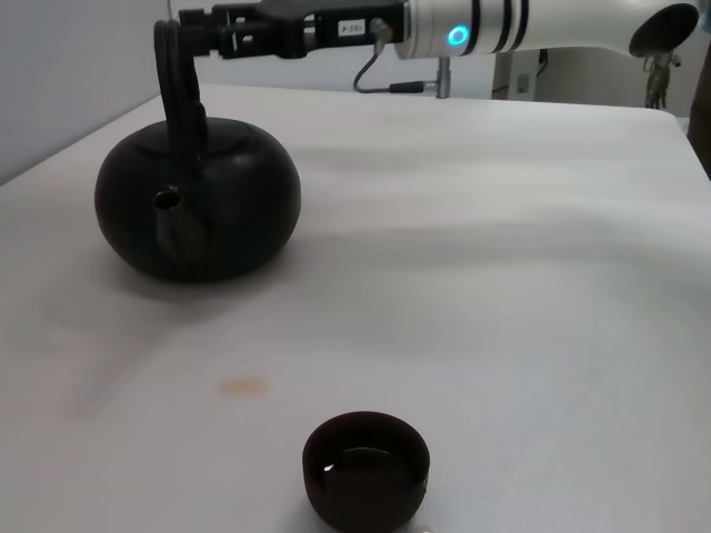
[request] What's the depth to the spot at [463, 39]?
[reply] 41.1 centimeters
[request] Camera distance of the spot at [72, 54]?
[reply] 67.6 centimeters
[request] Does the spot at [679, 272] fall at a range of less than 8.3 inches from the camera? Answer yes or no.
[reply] no
